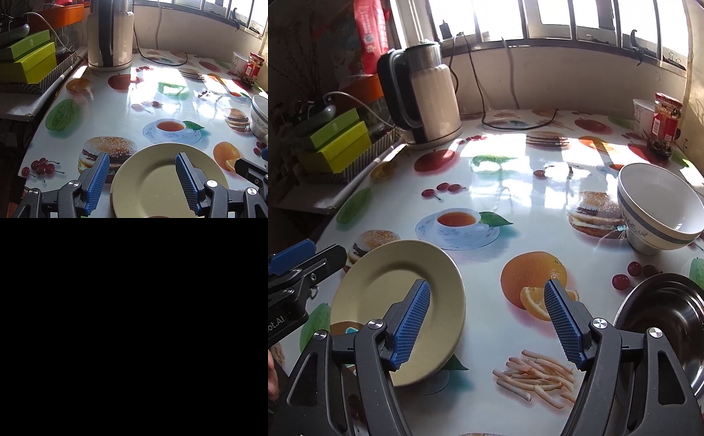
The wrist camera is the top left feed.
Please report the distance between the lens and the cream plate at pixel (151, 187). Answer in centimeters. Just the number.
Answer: 15.8
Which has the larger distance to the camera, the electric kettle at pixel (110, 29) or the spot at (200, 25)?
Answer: spot at (200, 25)
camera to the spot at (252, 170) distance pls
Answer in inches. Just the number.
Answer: 3.8
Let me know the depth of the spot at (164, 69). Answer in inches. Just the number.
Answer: 17.5
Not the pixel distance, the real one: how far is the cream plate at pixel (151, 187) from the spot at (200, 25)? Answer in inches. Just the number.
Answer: 26.7
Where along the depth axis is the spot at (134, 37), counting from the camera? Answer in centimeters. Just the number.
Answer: 59.7
